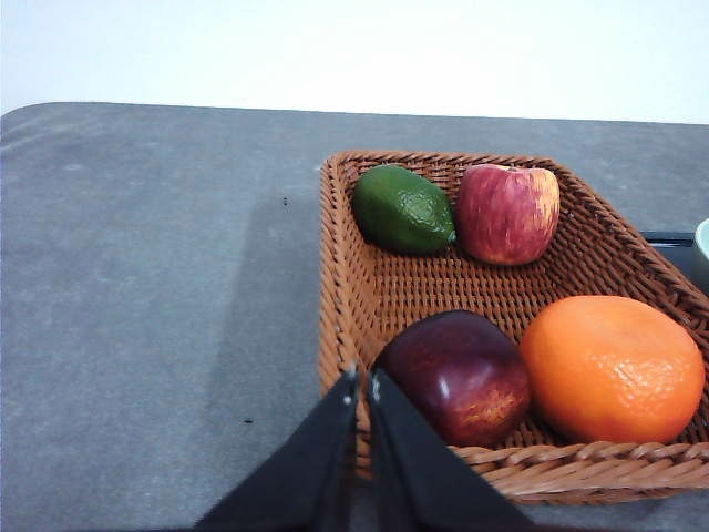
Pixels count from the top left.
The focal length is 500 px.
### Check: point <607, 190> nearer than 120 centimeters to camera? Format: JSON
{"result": true}

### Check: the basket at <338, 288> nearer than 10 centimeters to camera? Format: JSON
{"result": false}

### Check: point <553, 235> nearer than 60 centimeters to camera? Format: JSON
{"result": true}

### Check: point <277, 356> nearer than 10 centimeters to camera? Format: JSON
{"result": false}

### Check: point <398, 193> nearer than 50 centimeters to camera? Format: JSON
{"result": true}

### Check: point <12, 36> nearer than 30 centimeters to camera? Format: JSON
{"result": false}

